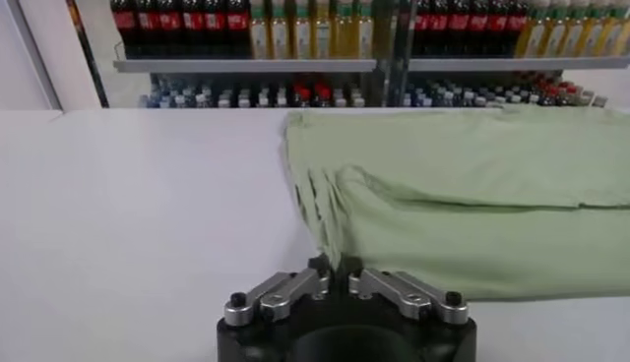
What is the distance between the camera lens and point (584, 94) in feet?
4.306

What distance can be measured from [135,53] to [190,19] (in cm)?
23.0

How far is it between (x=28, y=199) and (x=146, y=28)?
3.125ft

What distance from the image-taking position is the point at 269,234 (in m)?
0.264

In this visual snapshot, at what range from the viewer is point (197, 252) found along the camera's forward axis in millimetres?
246

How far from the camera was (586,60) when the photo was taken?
1185 millimetres

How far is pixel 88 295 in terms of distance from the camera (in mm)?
212

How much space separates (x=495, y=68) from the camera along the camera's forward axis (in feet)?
3.875

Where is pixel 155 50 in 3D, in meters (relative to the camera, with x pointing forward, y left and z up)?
(1.084, 0.539, 0.455)

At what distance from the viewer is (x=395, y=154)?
1.255ft

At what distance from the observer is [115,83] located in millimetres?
1532

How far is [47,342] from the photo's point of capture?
18.5cm

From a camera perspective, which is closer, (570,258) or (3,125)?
(570,258)

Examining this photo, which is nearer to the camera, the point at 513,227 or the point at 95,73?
the point at 513,227

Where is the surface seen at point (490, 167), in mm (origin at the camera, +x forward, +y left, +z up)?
(363, -197, 21)

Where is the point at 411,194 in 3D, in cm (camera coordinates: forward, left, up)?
(31.0, -9.2, -0.8)

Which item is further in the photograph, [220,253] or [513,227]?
[513,227]

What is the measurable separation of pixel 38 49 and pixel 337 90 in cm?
147.6

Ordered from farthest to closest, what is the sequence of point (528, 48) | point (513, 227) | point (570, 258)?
point (528, 48) → point (513, 227) → point (570, 258)

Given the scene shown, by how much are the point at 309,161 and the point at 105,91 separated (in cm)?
100.8

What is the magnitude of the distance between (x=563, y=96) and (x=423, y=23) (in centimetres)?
66.1

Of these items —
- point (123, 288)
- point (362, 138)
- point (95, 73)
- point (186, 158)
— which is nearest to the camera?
point (123, 288)

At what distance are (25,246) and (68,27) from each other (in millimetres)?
1775
